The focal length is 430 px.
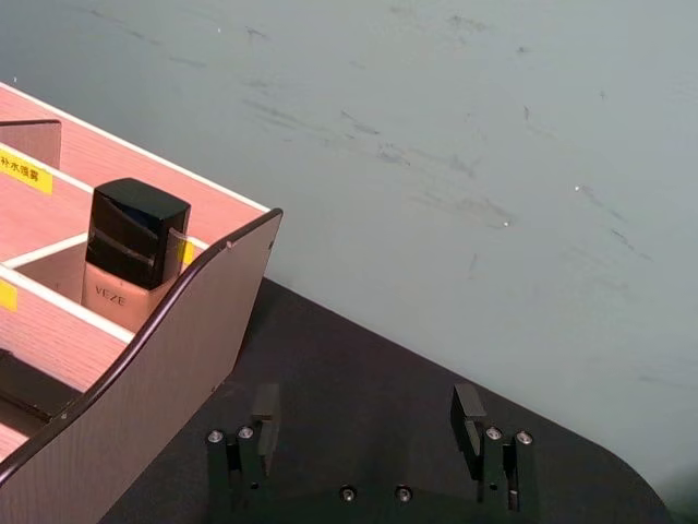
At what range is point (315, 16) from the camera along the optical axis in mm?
369

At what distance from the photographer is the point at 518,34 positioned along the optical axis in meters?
0.33

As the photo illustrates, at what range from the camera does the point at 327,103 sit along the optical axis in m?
0.39

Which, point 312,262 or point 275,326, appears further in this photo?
point 312,262

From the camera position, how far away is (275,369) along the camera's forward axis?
343mm

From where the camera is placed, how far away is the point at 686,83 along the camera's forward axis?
1.017ft

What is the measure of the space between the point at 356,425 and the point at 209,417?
0.350ft

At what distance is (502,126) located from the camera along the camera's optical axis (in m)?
0.35

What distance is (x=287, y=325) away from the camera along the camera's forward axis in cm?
39.5

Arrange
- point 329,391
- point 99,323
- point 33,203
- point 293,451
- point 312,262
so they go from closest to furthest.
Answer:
point 99,323
point 33,203
point 293,451
point 329,391
point 312,262

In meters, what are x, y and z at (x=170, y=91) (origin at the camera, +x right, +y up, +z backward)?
(-0.178, 0.174, -0.433)

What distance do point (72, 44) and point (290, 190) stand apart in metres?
0.28

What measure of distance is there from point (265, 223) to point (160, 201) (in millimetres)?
61

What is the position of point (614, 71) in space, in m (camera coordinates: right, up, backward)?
(0.202, 0.144, -0.320)

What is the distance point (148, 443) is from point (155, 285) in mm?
87

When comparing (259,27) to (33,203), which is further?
(259,27)

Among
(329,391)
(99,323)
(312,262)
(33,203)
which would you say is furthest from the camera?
(312,262)

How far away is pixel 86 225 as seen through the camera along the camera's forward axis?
0.786 ft

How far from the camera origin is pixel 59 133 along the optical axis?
287mm

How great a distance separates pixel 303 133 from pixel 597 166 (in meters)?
0.26

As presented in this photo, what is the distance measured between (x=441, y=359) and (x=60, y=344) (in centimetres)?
35.1

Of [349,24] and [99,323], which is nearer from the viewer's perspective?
[99,323]

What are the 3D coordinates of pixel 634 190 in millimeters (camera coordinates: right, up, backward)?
(233, 58, -344)
